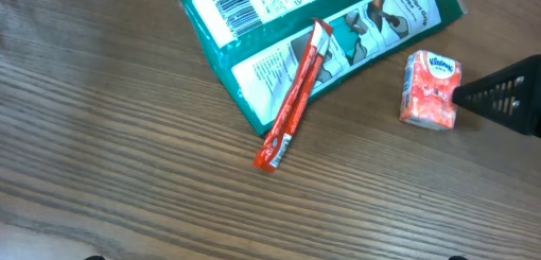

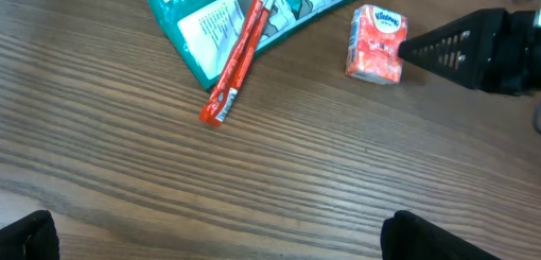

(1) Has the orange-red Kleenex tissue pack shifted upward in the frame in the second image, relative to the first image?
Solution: yes
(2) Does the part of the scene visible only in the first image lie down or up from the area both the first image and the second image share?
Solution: up
